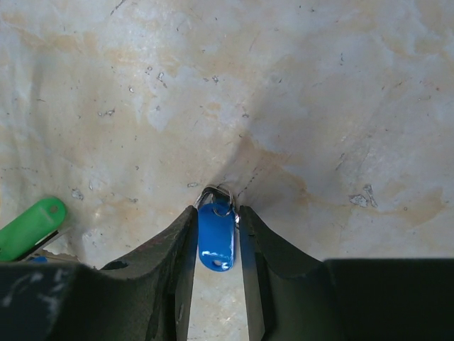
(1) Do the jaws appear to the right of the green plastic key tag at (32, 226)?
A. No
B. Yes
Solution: B.
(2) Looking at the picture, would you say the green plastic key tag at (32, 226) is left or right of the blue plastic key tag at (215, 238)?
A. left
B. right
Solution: A.
